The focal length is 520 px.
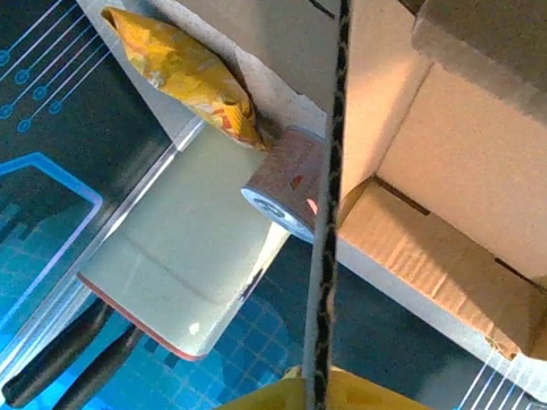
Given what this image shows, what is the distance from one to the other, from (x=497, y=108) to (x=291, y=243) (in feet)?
2.309

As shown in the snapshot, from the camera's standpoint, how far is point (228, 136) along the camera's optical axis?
48.5cm

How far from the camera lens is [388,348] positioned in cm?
84.6

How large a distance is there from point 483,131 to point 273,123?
0.743 feet

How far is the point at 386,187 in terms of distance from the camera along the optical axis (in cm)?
37.2

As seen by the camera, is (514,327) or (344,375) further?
(514,327)

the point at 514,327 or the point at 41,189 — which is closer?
the point at 514,327

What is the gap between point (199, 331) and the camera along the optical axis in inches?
17.58

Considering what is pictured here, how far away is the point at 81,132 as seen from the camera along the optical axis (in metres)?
0.700

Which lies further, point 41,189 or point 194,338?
point 41,189

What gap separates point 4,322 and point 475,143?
79.7 centimetres

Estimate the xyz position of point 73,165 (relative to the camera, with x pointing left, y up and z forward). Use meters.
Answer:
(0.274, 0.054, 0.725)

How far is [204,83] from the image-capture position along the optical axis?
0.361m

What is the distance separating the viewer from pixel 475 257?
0.355m

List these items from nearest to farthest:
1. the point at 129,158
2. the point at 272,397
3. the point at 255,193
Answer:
the point at 272,397, the point at 255,193, the point at 129,158

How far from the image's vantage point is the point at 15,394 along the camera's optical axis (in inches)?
17.54

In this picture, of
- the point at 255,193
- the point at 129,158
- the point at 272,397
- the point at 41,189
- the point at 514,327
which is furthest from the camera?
the point at 129,158

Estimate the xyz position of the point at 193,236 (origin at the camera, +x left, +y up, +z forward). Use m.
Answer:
(0.070, -0.028, 0.461)

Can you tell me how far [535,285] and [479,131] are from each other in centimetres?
16.9

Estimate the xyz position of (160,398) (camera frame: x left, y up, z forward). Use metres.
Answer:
(0.185, -0.319, 0.856)

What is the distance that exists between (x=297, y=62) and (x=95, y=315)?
0.314m

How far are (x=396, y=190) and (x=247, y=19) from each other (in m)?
0.159

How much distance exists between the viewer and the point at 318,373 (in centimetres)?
5.8
